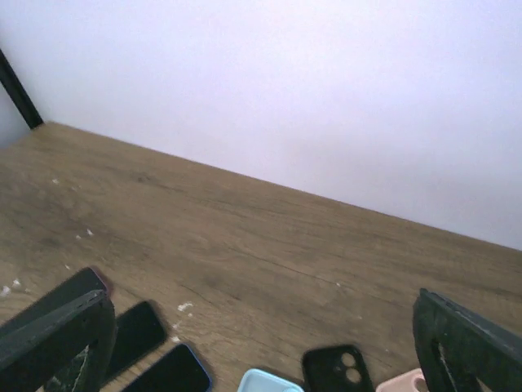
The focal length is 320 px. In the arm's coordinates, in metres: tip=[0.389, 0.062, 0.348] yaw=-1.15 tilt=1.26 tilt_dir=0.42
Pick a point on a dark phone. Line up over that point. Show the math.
Dark phone: at (332, 369)
Going straight down, the gripper lands: below the picture
Gap right in the picture ~ 0.081 m
Gap up in the picture ~ 0.092 m
Picture right, in the arm's axes = (cos(yaw), sin(yaw)) = (cos(-1.15), sin(-1.15)) = (0.408, -0.913)
Picture up, in the arm's axes = (-sin(yaw), cos(yaw)) = (0.913, 0.408)
Move = gap right * picture right + gap up * picture up = 0.081 * (0.408, -0.913) + 0.092 * (0.913, 0.408) = (0.117, -0.036) m
New position = tip + move = (0.389, 0.062) + (0.117, -0.036) = (0.506, 0.026) m
Length of the move = sqrt(0.117**2 + (-0.036)**2) = 0.122 m
Lined up to begin with (within 0.02 m)? 0.122 >= 0.02, so no
